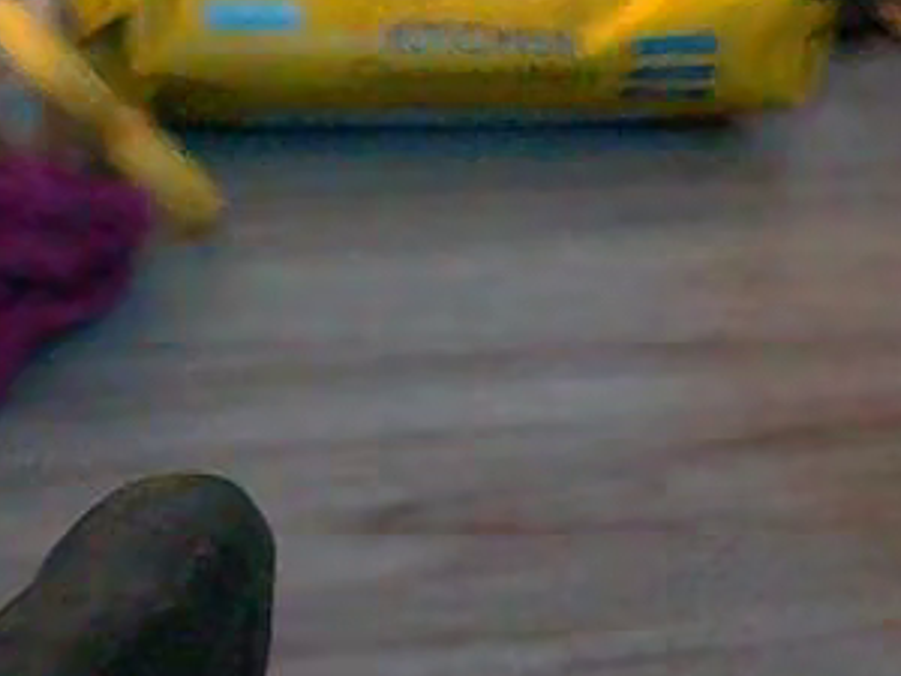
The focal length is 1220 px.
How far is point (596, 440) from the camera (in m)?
0.24
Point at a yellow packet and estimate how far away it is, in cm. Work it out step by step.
Pixel: (247, 28)
Endpoints: (79, 13), (833, 13)
Size in the image = 833 - 79 = 754 px
Actual size ~ 24.7 cm
Distance = focal length * actual size / size in the image = 1220 * 24.7 / 754 = 40.0 cm
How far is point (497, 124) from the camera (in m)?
0.40
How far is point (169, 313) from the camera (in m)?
0.27
